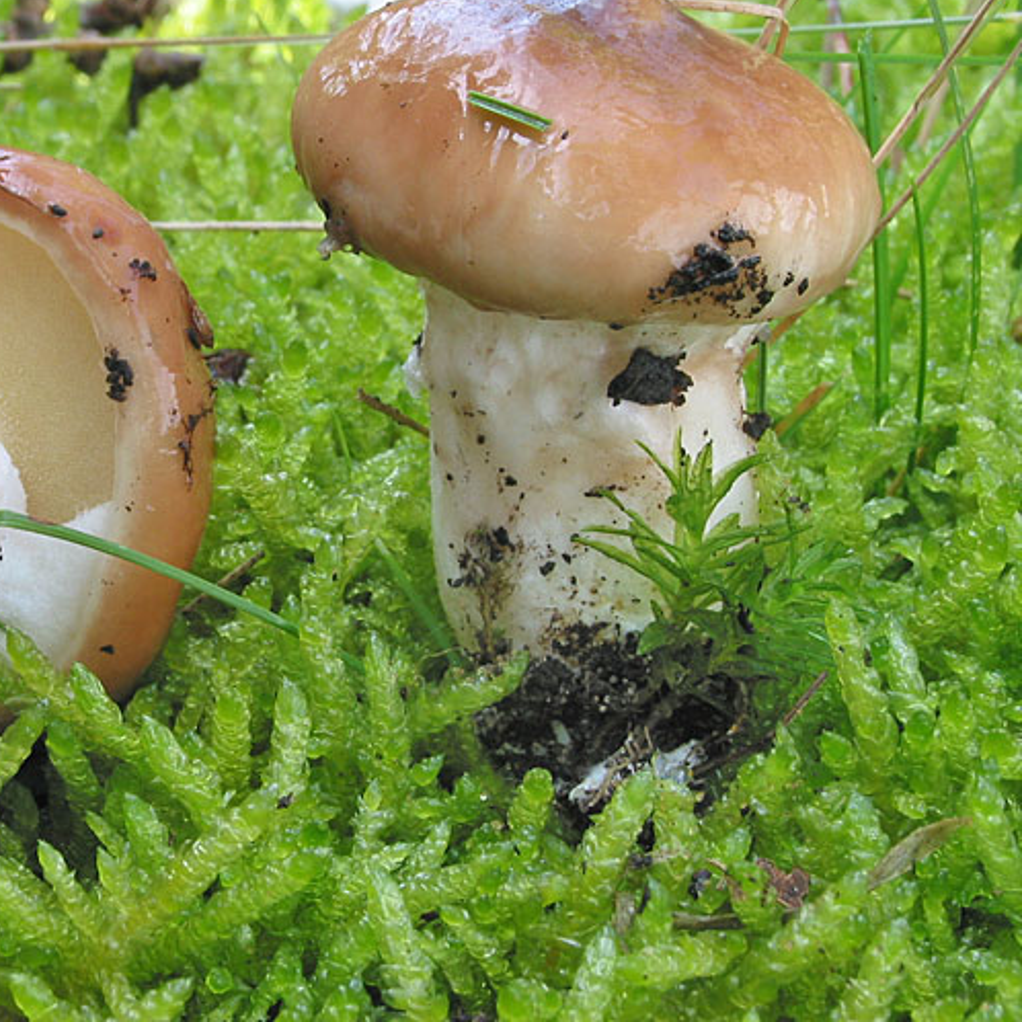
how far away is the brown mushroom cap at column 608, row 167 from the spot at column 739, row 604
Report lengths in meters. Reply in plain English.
In the real scene, the spot at column 739, row 604 and the brown mushroom cap at column 608, row 167 are separated by 0.058 m, point to point.
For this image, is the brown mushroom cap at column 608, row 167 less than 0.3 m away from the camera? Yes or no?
Yes.
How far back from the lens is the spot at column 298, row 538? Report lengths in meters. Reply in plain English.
Seen from the camera, the spot at column 298, row 538 lies at a depth of 0.270 m.
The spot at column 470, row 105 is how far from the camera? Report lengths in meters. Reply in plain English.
The range from the camera to the spot at column 470, row 105 is 0.217 m.
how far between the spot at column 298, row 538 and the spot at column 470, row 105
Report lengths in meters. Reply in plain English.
Measured point to point, the spot at column 298, row 538 and the spot at column 470, row 105 are 0.073 m apart.
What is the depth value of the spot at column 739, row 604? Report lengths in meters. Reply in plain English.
In camera coordinates, the spot at column 739, row 604 has a depth of 0.240 m.
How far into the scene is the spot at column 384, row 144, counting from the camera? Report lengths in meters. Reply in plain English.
Seen from the camera, the spot at column 384, row 144 lies at a depth of 0.221 m.
